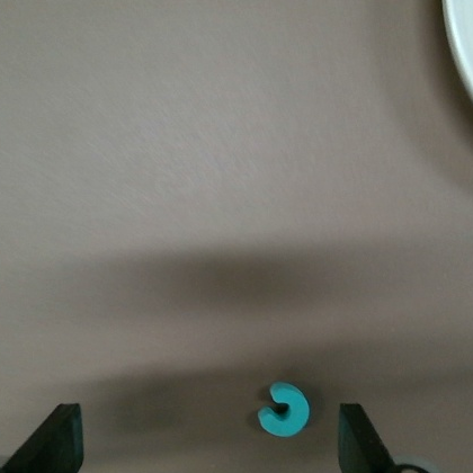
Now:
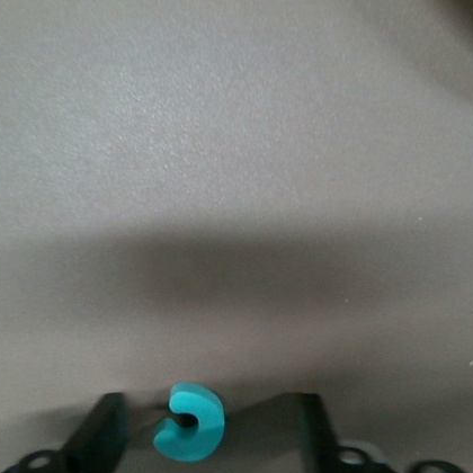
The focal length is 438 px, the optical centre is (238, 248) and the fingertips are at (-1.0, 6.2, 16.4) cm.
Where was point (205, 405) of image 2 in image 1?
[295, 397]
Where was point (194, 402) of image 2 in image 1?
[287, 395]
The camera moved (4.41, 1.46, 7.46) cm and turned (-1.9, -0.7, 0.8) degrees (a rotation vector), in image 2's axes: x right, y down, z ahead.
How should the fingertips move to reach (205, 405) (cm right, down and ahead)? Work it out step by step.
Same point in image 1: (295, 397)
Lens distortion: small
Corrected for the turn = (295, 397) rotated by (1.9, 0.7, -0.8) degrees = (302, 380)
Disparity in x = 302 - 205 = 97 px
Pixels from centre = 302 - 238 = 64 px
Depth = (focal length · move right - pixels from centre · move ahead) / disparity = (438 · 4.41 - 64 · 7.46) / 97 = (1931.58 - 477.44) / 97 = 1454.14 / 97 = 15.0 cm
Right of the camera = (x - centre x) · depth / focal length = (205 - 238) · 15.0 / 438 = -1.1 cm
Down from the camera = (y - centre y) · depth / focal length = (405 - 248) · 15.0 / 438 = 5.4 cm
From the fingertips = (right, down, depth) - fingertips = (-1.1, 5.4, 15.0) - (-1.0, 6.2, 16.4) = (-0.1, -0.8, -1.4) cm
Would closing now pinch that exact spot? yes
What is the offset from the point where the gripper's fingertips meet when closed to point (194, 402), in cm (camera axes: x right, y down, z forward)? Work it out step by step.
Same point in image 1: (287, 395)
Lens distortion: small
Corrected for the turn = (287, 395) rotated by (1.9, 0.7, -0.8) degrees = (294, 378)
Disparity in x = 294 - 194 = 100 px
Pixels from centre = 294 - 238 = 56 px
Depth = (focal length · move right - pixels from centre · move ahead) / disparity = (438 · 4.41 - 56 · 7.46) / 100 = (1931.58 - 417.76) / 100 = 1513.82 / 100 = 15.1 cm
Right of the camera = (x - centre x) · depth / focal length = (194 - 238) · 15.1 / 438 = -1.5 cm
Down from the camera = (y - centre y) · depth / focal length = (402 - 248) · 15.1 / 438 = 5.3 cm
From the fingertips = (right, down, depth) - fingertips = (-1.5, 5.3, 15.1) - (-1.0, 6.2, 16.4) = (-0.5, -0.9, -1.3) cm
Would closing now pinch that exact spot? yes
